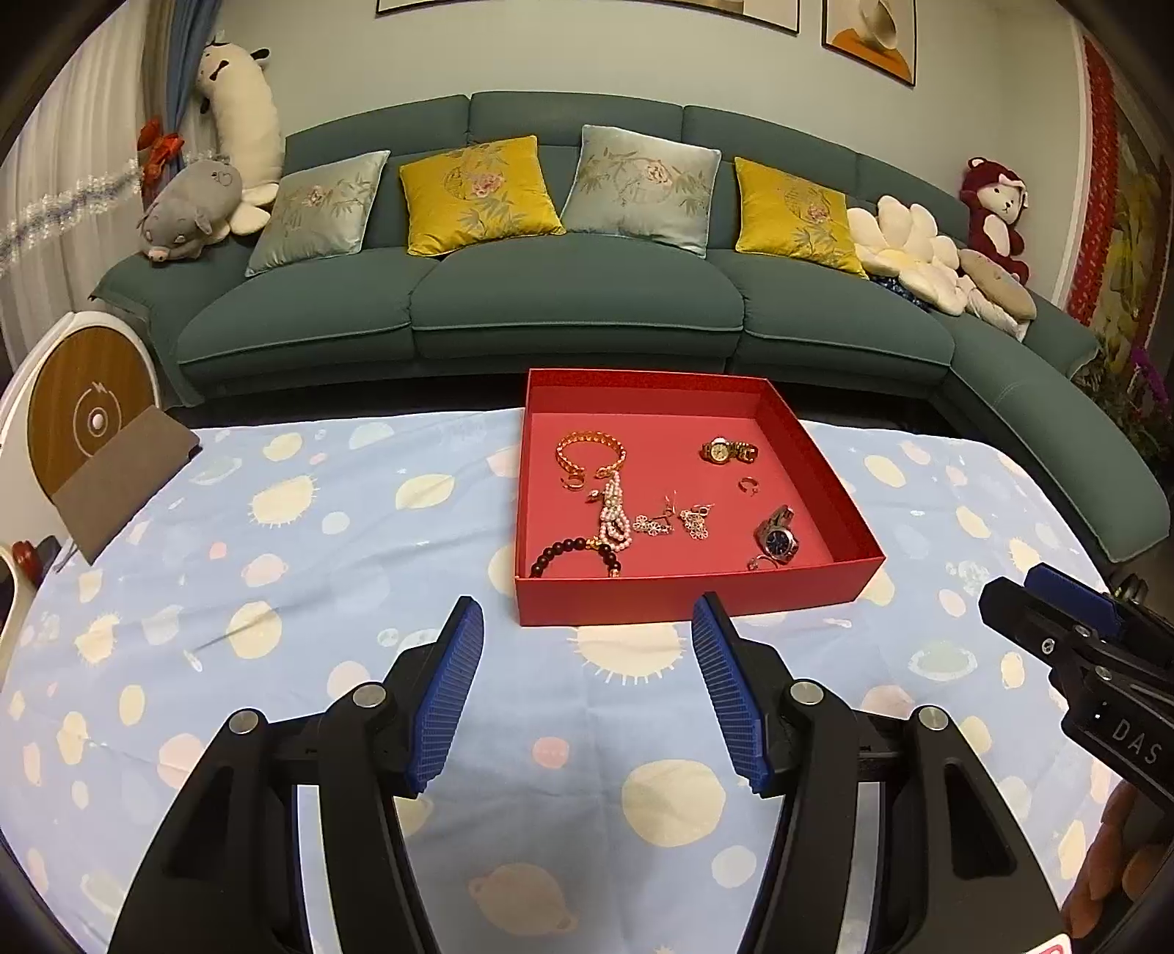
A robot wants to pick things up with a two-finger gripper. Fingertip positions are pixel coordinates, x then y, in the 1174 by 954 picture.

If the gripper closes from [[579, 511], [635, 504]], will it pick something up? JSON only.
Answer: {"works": true}

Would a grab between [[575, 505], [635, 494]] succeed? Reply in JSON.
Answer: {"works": true}

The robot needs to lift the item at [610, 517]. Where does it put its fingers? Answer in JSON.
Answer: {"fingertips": [[584, 514], [637, 506]]}

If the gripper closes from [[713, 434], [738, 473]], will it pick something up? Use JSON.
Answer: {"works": true}

